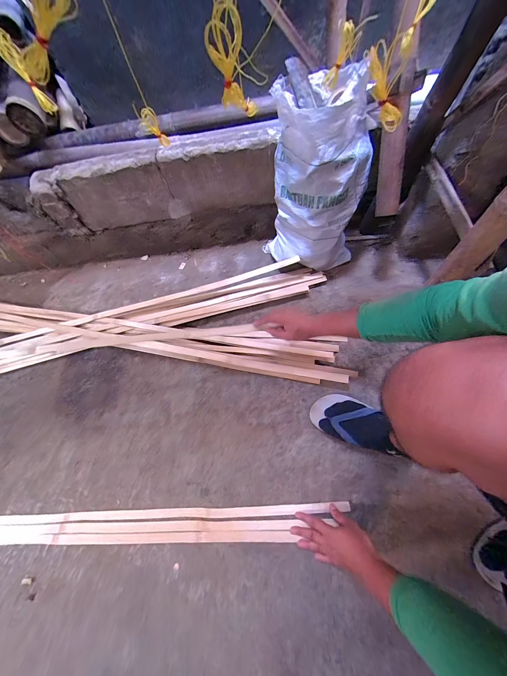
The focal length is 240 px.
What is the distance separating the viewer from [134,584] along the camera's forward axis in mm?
560

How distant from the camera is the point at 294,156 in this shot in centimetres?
58.6

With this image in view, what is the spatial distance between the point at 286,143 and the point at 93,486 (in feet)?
3.433

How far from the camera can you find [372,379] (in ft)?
2.278

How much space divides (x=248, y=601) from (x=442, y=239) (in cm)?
115.6

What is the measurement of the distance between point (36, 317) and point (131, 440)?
604mm

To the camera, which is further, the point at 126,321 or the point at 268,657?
the point at 126,321

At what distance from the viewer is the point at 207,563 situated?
21.91 inches

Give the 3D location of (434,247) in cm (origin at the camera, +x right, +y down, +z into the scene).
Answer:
(62.8, -31.5, 82.0)

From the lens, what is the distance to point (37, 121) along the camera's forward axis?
2.134 ft

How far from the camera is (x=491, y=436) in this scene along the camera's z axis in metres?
0.183

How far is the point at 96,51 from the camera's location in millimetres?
774

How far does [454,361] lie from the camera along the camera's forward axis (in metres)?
0.208

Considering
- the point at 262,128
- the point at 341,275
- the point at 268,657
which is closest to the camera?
the point at 268,657

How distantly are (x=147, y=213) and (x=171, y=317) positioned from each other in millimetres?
379

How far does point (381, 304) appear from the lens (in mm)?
498

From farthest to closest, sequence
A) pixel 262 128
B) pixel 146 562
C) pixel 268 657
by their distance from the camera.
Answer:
1. pixel 262 128
2. pixel 146 562
3. pixel 268 657

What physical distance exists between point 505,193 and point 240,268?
0.712 m

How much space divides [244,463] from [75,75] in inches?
56.45

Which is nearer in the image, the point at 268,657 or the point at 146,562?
the point at 268,657

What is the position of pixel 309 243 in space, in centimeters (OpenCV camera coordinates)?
(17.9, -29.8, 74.7)

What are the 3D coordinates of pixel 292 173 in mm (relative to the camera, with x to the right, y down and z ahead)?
(102, -433, 620)

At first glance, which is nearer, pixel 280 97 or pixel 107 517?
pixel 280 97
